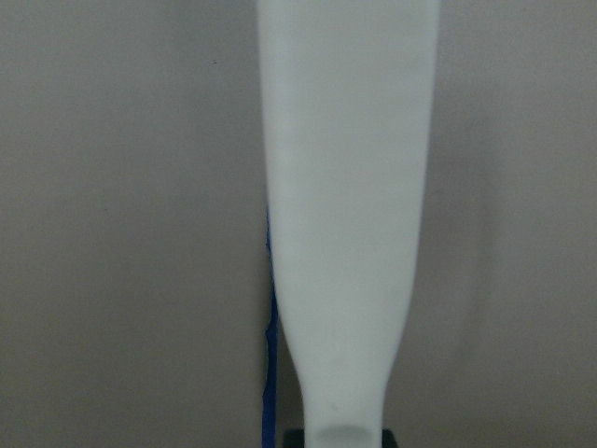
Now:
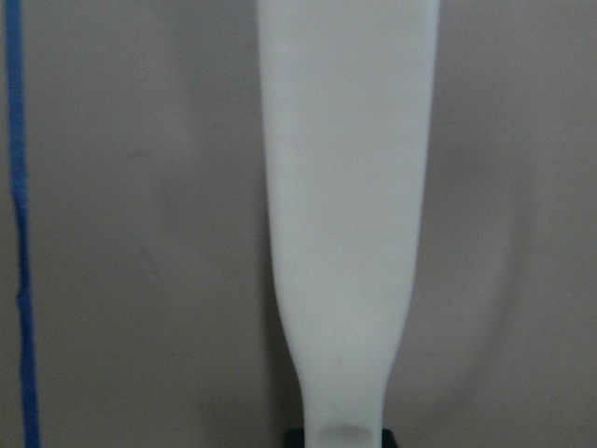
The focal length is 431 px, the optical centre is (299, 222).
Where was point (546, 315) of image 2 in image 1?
out of view
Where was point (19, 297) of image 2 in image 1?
[267, 331]
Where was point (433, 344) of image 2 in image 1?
out of view
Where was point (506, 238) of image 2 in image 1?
out of view
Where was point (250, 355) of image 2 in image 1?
[461, 385]
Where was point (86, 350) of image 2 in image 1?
hidden
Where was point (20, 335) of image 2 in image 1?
[265, 364]
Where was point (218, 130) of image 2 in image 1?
[441, 195]
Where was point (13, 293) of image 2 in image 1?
[262, 328]
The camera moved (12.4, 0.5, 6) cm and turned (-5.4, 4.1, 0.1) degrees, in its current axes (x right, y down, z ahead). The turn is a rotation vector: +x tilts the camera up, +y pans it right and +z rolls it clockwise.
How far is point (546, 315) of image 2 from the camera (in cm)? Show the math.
Same point in image 1: out of view, so can't triangulate
Depth by eye ≈ 25.9 cm
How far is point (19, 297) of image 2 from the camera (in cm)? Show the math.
Same point in image 1: (267, 331)
Lens distortion: small
Corrected for the turn = (267, 331) rotated by (5.4, -4.1, -0.1) degrees = (237, 289)
Parallax in x = 237 - 19 = 218 px
Pixels from centre = 237 - 299 = -62 px
Depth = (focal length × move right - pixels from centre × move ahead) / parallax = (431 × 12.4 - (-62) × 6) / 218 = (5344.4 - (-372)) / 218 = 5716.4 / 218 = 26.2 cm
